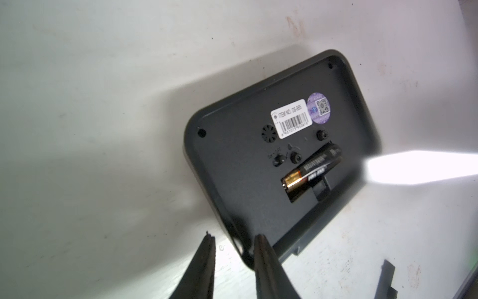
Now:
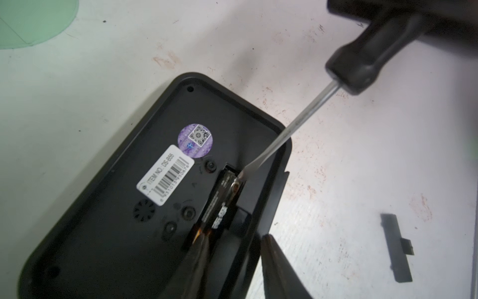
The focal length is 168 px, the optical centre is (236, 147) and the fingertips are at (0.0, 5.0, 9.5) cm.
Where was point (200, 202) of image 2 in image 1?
[305, 155]
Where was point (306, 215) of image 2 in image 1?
[336, 222]
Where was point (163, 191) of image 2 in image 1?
[285, 129]
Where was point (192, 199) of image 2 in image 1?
[300, 149]
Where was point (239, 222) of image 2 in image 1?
[320, 189]
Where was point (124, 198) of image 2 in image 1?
[260, 115]
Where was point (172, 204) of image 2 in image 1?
[287, 143]
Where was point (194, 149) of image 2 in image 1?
[315, 114]
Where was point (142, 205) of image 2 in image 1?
[268, 129]
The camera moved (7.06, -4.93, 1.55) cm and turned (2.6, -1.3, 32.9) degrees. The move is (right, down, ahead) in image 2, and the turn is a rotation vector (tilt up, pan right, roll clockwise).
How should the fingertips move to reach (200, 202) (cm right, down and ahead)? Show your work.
Match in image 1: (305, 155)
Lens distortion: small
Without the rotation = (305, 155) rotated by (-2.6, 1.3, -32.9) degrees = (304, 122)
Parallax in x = 304 − 200 = 104 px
Pixels from centre = 304 − 236 = 68 px
Depth = (focal length × move right − pixels from centre × move ahead) / parallax = (168 × 7.06 − 68 × 1.55) / 104 = (1186.08 − 105.4) / 104 = 1080.68 / 104 = 10.4 cm
Right of the camera ≈ -2.2 cm
Down from the camera ≈ 3.2 cm
Offset = (right, down, depth) − fingertips = (-2.2, 3.2, 10.4) − (0.0, 5.0, 9.5) = (-2.2, -1.8, 0.9) cm
Between the fingers? no
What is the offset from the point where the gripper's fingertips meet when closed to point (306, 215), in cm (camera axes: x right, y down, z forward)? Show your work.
Match in image 1: (336, 222)
Lens distortion: small
Without the rotation = (336, 222) rotated by (-2.6, 1.3, -32.9) degrees = (370, 162)
Parallax in x = 370 − 306 = 64 px
Pixels from centre = 370 − 236 = 134 px
Depth = (focal length × move right − pixels from centre × move ahead) / parallax = (168 × 7.06 − 134 × 1.55) / 64 = (1186.08 − 207.7) / 64 = 978.38 / 64 = 15.3 cm
Right of the camera ≈ 6.5 cm
Down from the camera ≈ 5.8 cm
Offset = (right, down, depth) − fingertips = (6.5, 5.8, 15.3) − (0.0, 5.0, 9.5) = (6.5, 0.8, 5.8) cm
Between the fingers? no
